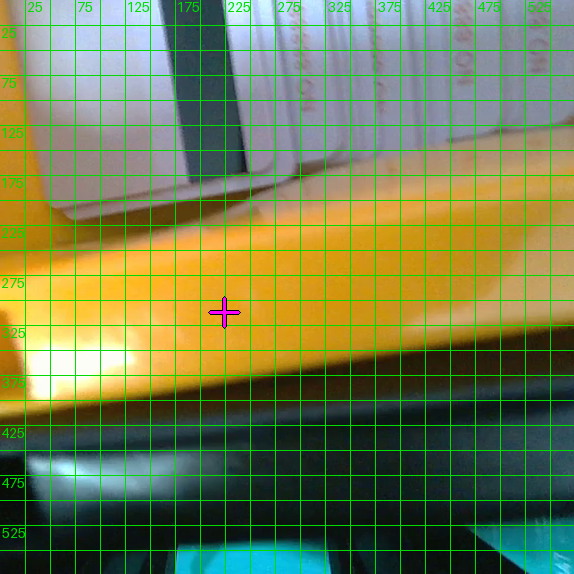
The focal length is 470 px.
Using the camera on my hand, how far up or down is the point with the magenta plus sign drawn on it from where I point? Target offset 2.3 inches up.
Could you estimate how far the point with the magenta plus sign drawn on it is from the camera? The point with the magenta plus sign drawn on it sits about 1.2 inches away.
